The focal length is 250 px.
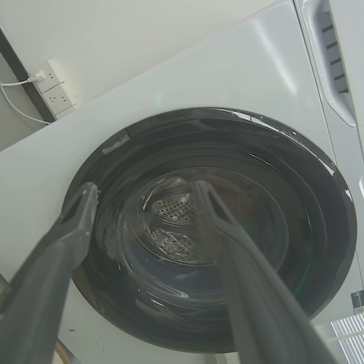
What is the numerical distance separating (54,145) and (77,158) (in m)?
0.047

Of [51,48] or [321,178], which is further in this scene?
[51,48]

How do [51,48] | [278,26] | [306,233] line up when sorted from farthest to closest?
[51,48] → [306,233] → [278,26]

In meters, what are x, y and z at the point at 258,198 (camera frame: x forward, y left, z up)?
(0.430, -0.127, -0.027)

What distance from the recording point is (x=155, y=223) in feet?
1.630

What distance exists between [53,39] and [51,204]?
737 millimetres

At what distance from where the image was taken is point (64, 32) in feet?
2.769

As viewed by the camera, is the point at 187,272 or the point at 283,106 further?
the point at 187,272

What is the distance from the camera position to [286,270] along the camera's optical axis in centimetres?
46.6

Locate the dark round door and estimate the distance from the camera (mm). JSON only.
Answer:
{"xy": [263, 219], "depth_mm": 458}

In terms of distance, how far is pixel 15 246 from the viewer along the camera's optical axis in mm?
492

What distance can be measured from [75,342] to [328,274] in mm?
598

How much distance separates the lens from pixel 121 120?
0.376m

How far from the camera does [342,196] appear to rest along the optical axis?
0.398 m

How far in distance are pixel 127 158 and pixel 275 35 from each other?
0.268 metres

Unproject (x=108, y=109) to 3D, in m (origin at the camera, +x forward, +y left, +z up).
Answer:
(0.371, 0.113, 0.112)

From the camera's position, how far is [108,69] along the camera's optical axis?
0.812 meters

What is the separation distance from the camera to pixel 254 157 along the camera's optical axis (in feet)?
1.236
